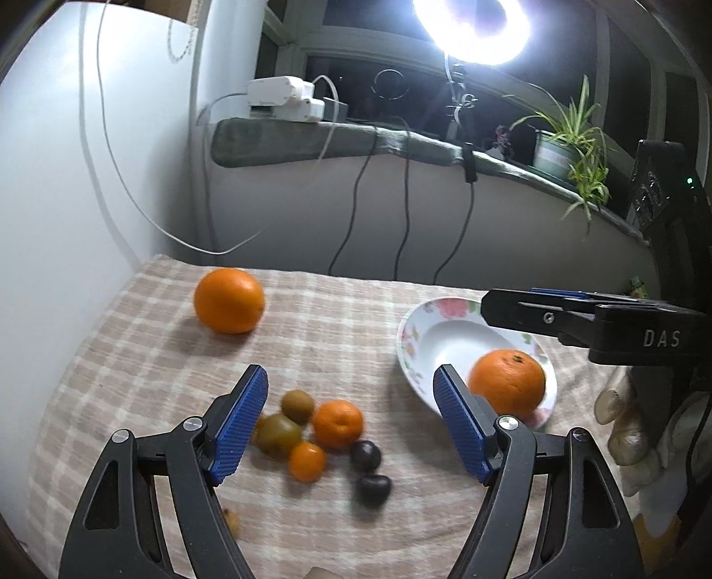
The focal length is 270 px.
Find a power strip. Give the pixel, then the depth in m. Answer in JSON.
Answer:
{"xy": [285, 98], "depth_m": 0.329}

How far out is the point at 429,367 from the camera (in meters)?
0.248

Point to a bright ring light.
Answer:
(471, 22)

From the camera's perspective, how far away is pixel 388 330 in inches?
11.86

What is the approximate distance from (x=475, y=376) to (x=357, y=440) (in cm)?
10.8

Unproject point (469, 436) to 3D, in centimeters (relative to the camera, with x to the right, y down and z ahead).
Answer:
(3.6, 4.3, 7.0)

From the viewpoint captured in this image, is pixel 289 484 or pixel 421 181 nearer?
pixel 289 484

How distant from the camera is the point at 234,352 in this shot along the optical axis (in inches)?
9.63

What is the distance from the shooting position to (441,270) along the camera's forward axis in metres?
0.524

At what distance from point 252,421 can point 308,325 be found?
0.646 feet

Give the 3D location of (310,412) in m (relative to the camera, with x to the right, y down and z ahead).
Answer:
(-0.031, 0.090, 0.198)

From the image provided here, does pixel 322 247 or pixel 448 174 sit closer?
pixel 448 174

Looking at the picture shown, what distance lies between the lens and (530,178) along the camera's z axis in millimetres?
408

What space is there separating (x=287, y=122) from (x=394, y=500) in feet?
1.636

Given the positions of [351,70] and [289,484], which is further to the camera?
[351,70]

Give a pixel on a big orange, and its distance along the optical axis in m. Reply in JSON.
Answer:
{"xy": [507, 385], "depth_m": 0.175}

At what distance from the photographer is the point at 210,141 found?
1.234ft

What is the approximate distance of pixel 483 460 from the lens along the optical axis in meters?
0.061

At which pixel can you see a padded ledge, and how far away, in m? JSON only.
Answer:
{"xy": [356, 138], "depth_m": 0.386}

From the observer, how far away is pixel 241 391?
3.76 inches

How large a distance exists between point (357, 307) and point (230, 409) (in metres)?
0.249

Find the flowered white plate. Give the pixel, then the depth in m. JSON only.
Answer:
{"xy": [445, 338], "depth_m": 0.283}

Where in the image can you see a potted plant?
(565,147)
